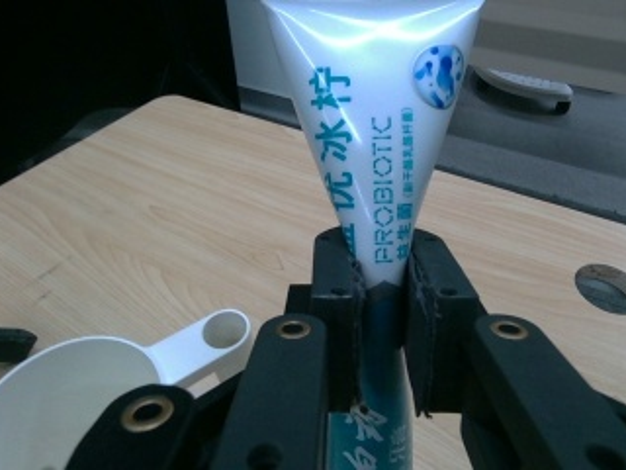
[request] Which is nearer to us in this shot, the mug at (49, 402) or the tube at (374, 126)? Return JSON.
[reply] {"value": "tube"}
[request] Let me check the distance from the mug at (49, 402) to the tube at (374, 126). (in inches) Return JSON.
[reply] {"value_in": 8.0}
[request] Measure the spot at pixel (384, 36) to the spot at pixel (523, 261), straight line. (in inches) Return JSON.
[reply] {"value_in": 12.4}
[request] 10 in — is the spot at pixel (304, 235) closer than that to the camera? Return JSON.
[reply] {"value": false}
